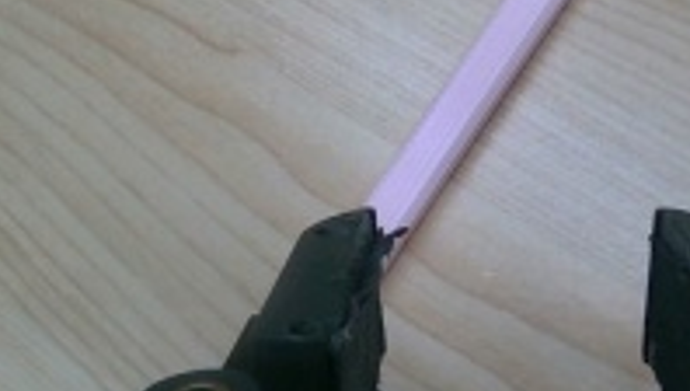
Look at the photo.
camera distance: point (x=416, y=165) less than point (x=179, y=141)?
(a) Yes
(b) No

(a) Yes

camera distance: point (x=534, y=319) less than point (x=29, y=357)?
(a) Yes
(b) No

(a) Yes

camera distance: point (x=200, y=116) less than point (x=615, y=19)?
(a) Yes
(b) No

(b) No

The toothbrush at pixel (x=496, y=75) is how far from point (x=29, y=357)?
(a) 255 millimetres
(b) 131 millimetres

(b) 131 millimetres

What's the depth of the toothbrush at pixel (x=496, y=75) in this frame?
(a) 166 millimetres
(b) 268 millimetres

(a) 166 millimetres

